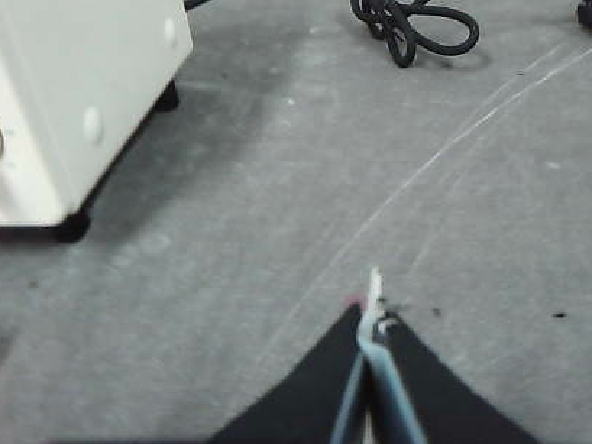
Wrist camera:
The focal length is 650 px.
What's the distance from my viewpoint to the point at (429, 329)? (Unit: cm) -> About 27.6 centimeters.
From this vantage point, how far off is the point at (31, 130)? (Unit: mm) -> About 289 millimeters.
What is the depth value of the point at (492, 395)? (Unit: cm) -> About 24.5 centimeters.
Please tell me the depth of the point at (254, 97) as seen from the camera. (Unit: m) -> About 0.466 meters.
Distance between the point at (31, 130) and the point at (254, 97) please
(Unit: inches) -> About 7.9 inches.
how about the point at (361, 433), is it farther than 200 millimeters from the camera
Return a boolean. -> False
